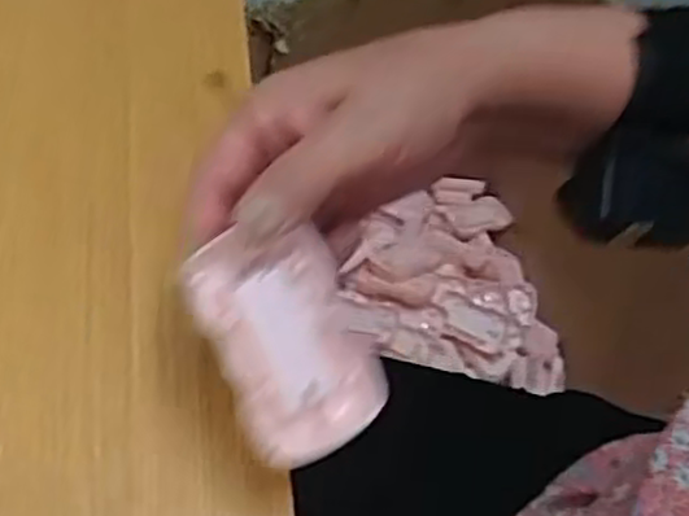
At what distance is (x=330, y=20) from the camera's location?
3.423 ft

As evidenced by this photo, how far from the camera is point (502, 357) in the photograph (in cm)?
112.4

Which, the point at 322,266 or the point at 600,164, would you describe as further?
the point at 600,164

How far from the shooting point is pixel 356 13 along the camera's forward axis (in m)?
1.057

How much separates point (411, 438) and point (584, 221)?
368 mm

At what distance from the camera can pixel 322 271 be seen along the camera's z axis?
367 mm

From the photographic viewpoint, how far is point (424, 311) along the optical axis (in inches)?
43.53

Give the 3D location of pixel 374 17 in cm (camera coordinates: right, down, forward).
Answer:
(3.2, -26.6, 107.4)

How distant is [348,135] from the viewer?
13.98 inches

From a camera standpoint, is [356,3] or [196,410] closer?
[196,410]

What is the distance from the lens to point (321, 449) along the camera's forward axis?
0.349 metres

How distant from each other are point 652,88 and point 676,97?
14 millimetres

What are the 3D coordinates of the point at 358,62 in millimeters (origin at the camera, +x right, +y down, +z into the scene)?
(5, -75, 373)

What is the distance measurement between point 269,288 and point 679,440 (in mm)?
156

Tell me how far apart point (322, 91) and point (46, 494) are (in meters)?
0.197

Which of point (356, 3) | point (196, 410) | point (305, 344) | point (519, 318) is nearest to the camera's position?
point (305, 344)

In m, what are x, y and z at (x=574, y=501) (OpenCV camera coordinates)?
(0.119, 0.127, 0.488)

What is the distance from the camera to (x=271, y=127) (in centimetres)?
36.1

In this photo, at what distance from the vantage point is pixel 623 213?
40.5cm

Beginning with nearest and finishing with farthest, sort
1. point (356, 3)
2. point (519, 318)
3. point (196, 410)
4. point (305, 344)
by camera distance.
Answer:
point (305, 344)
point (196, 410)
point (356, 3)
point (519, 318)

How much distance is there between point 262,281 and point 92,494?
115 mm

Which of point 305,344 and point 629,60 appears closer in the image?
point 305,344

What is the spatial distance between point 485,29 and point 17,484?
267 mm
